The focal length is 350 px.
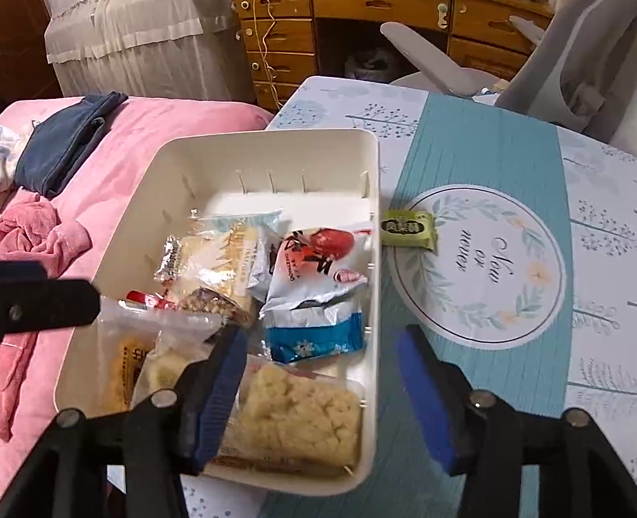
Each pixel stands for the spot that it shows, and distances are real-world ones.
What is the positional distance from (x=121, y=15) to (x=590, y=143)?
1827 millimetres

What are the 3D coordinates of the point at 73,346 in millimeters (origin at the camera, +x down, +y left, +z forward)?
(76, 205, 228)

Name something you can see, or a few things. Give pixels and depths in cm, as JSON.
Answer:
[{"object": "patterned table", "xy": [618, 249], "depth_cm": 31.7}, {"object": "snack-filled white bin", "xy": [371, 361], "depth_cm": 21.5}, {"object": "green packet", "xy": [409, 229], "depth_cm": 34.2}, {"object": "tray", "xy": [264, 148], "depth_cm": 35.7}]

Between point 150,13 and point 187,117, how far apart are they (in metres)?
0.90

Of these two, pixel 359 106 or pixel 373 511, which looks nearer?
pixel 373 511

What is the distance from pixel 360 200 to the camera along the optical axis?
38.7 cm

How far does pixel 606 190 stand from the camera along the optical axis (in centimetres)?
36.8

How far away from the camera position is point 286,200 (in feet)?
1.31

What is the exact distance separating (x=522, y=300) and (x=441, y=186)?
0.550 ft

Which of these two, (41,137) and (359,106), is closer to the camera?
(359,106)

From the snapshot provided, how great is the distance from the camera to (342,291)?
27.1 centimetres

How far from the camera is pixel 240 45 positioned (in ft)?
4.25

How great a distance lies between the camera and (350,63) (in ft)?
4.59

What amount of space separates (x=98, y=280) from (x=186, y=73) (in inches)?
56.75

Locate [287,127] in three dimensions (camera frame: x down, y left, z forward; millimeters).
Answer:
(-194, 47, 482)

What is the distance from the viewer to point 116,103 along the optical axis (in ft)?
2.73

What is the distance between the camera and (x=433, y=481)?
0.23 metres
